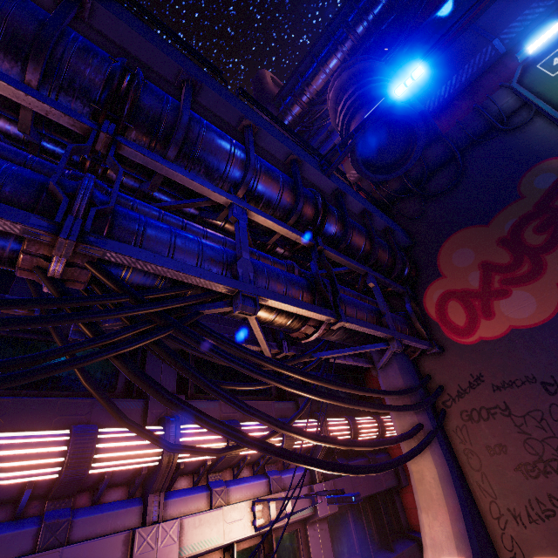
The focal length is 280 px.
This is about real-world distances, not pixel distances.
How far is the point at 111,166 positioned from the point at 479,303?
10862 millimetres

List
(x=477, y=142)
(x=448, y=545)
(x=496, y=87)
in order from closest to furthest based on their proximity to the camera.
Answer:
1. (x=448, y=545)
2. (x=477, y=142)
3. (x=496, y=87)

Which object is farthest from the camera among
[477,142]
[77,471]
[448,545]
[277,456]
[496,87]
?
[496,87]

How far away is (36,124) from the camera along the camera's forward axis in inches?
179

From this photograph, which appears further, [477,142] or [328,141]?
[328,141]

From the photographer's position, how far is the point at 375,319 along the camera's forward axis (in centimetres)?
802

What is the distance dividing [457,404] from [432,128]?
34.4 feet

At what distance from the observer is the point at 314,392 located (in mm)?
5258

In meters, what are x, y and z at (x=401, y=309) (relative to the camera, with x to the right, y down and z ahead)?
(4.96, 1.25, 11.30)

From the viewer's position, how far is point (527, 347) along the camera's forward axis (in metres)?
8.12

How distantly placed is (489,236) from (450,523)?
28.0ft

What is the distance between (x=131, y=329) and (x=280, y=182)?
15.4 feet

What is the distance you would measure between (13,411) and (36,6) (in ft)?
21.7

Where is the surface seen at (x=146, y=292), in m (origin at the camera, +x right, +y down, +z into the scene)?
(-1.93, 0.20, 4.07)

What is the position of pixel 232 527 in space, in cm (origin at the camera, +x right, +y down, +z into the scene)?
(-108, 575, 647)

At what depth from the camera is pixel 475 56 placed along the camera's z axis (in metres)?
13.5

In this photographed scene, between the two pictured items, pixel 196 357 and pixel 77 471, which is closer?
pixel 77 471

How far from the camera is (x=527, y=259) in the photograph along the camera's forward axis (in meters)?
8.68

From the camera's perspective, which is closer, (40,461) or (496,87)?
(40,461)

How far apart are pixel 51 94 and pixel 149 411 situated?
20.6ft

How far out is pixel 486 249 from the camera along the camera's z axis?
9617mm

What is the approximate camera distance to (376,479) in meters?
10.3

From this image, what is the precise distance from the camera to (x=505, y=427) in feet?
26.3
